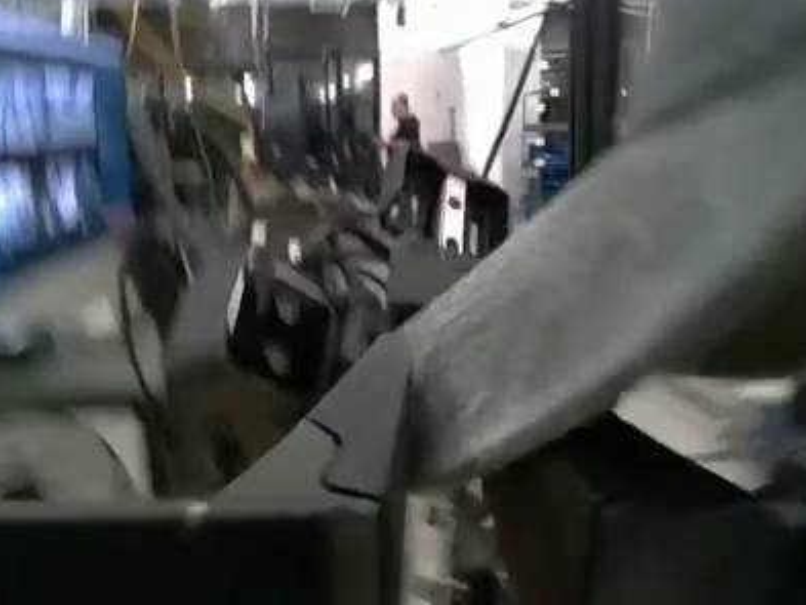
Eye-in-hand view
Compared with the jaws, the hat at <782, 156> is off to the right.
